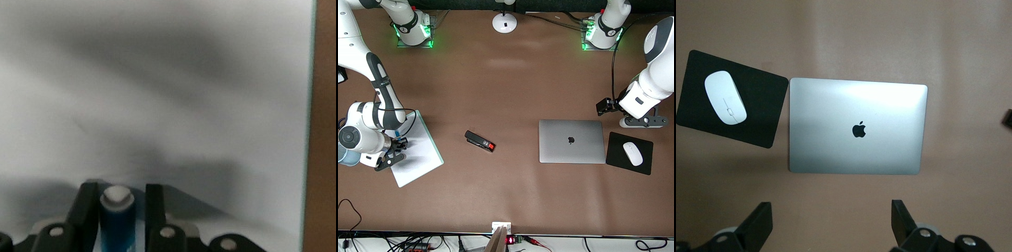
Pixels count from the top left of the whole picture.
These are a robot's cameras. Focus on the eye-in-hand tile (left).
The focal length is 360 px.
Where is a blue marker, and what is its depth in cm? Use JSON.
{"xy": [117, 246], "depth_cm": 15.2}
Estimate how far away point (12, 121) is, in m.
0.156
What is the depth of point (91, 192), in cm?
15.1
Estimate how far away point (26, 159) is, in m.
0.160
